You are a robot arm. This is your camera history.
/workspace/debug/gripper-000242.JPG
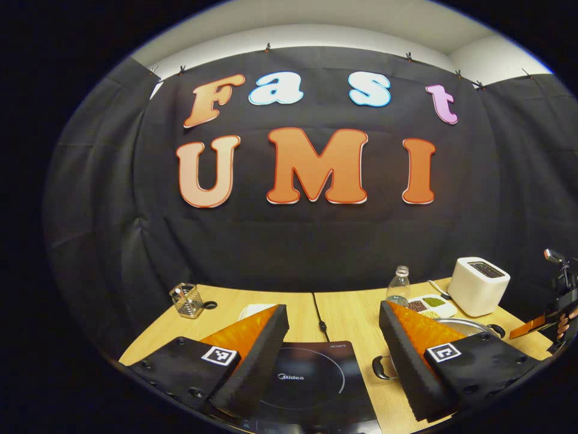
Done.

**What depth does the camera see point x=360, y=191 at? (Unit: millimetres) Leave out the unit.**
647

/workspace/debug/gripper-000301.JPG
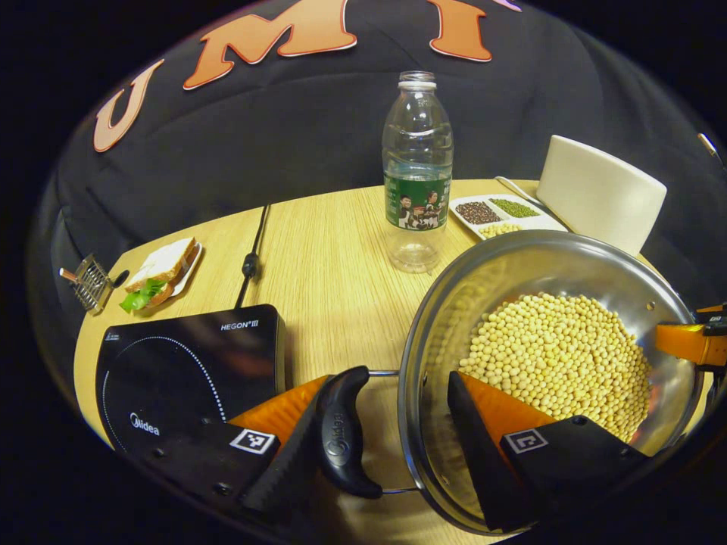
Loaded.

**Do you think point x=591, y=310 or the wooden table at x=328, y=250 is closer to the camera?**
point x=591, y=310

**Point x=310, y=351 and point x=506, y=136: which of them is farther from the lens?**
point x=506, y=136

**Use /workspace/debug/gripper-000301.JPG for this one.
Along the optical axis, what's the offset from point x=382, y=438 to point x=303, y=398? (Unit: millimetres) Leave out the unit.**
-23

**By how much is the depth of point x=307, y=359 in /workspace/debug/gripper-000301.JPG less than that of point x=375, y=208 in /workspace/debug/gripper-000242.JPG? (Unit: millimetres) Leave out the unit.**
450

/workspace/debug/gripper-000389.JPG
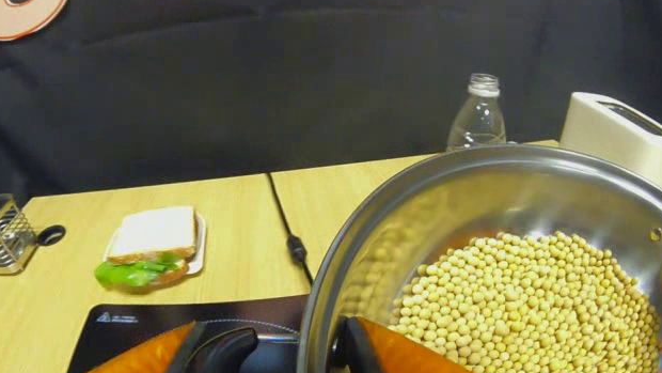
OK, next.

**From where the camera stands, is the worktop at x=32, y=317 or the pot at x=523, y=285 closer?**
pot

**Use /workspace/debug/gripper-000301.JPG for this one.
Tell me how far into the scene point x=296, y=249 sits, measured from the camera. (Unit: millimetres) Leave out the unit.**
322

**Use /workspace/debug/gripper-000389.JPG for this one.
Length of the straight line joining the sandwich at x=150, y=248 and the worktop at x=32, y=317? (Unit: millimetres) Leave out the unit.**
197

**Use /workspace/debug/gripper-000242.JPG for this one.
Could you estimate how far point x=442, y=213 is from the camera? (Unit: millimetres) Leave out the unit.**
586

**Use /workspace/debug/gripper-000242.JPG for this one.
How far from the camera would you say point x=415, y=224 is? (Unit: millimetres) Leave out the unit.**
616

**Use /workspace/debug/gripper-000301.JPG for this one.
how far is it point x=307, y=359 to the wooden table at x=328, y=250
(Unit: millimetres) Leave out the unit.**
164

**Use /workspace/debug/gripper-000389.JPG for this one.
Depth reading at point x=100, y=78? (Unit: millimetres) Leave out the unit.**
479

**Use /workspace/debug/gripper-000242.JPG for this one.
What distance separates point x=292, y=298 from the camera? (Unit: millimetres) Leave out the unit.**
663

